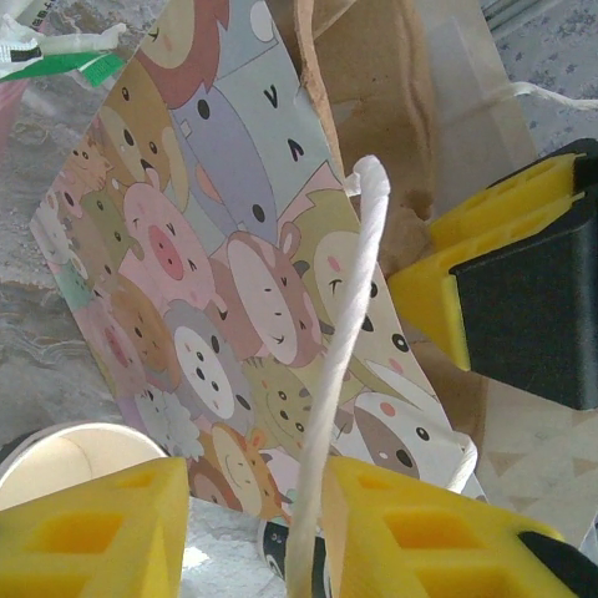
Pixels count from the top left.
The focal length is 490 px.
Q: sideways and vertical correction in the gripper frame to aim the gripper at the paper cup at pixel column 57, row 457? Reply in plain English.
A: In gripper coordinates, pointing the fingers straight at the paper cup at pixel column 57, row 457 calls for a shift of 4.8 inches left and 5.9 inches down.
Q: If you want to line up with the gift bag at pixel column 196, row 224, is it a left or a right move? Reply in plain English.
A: Confirmed: left.
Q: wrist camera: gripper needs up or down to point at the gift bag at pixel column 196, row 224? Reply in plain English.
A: Head up to aim at the gift bag at pixel column 196, row 224.
